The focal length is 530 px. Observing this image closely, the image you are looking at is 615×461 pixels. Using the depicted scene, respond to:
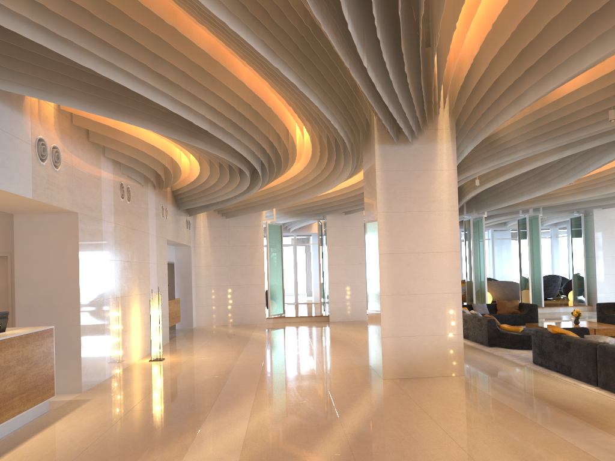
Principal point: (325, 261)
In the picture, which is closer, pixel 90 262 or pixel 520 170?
pixel 90 262

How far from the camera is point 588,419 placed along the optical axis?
5.57 metres

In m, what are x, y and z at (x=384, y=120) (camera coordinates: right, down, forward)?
(0.74, -1.80, 6.78)

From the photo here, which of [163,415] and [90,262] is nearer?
[163,415]

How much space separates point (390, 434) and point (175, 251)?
42.5ft

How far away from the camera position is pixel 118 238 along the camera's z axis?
9529 millimetres

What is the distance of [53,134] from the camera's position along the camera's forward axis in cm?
694

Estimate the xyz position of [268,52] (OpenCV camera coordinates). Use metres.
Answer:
(-0.50, -1.84, 4.69)

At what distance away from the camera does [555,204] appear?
1656 cm

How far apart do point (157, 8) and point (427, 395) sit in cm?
530

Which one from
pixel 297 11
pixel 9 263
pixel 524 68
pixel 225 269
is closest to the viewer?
pixel 297 11

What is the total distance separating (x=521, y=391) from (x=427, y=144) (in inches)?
149

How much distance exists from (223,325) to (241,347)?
18.3 ft

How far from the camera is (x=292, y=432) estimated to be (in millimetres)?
5435

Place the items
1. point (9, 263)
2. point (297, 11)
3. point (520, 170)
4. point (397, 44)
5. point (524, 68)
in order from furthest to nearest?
point (520, 170) → point (9, 263) → point (397, 44) → point (524, 68) → point (297, 11)

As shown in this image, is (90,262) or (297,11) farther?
(90,262)

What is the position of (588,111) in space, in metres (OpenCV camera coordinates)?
(3.61, -2.05, 7.33)

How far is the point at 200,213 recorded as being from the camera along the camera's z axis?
623 inches

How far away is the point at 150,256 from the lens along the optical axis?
11753mm

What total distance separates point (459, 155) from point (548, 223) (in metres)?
16.8

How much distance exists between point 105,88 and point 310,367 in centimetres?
543

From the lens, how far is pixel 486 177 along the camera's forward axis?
12.2 m

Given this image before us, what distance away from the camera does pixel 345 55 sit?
4803mm
